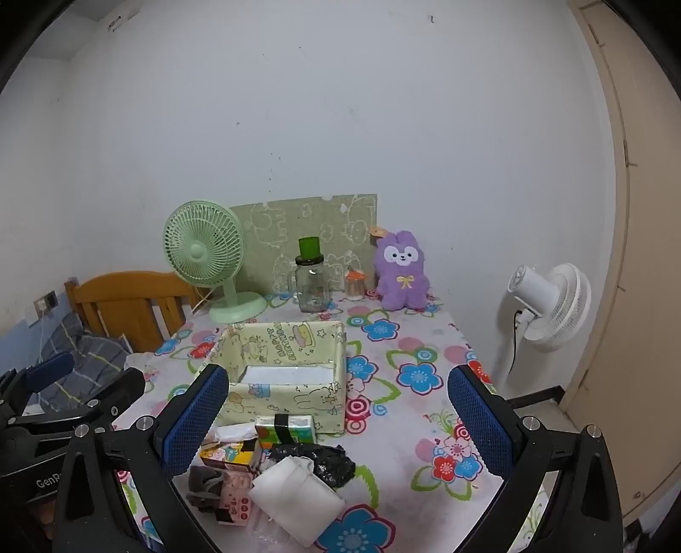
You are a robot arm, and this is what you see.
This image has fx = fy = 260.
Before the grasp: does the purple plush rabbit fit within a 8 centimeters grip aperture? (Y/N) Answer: N
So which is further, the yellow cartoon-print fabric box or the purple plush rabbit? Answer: the purple plush rabbit
